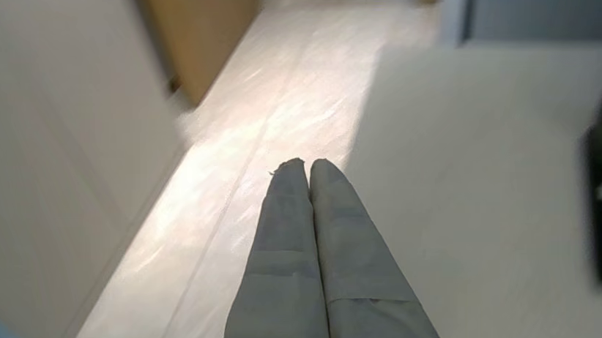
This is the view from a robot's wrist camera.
<question>Does the spot at pixel (x=427, y=294) appear deeper in the image than the spot at pixel (x=541, y=162)? Answer yes or no.</question>
<answer>no</answer>
<question>Is the spot at pixel (x=184, y=134) in front of the spot at pixel (x=220, y=276), as seen from the camera? Answer yes or no.</question>
<answer>no</answer>
<question>nearer the camera? the spot at pixel (x=337, y=73) or the spot at pixel (x=577, y=207)</question>
<answer>spot at pixel (x=577, y=207)</answer>
<question>What's the distance to the spot at pixel (x=599, y=156) from the camera position in cm? Number only.</question>
<answer>64.5</answer>
<question>Roughly how far is the spot at pixel (x=541, y=162) from the spot at pixel (x=337, y=73) in the actual scene in cm? Number only.</question>
<answer>199.0</answer>
<question>distance the spot at pixel (x=220, y=276) and the spot at pixel (x=184, y=134)
Measure in cm. Number only.</question>
<answer>90.2</answer>
<question>Give the 3D distance separating the spot at pixel (x=427, y=294) and the spot at pixel (x=577, y=207). Measure in cm. Number only.</question>
<answer>22.3</answer>
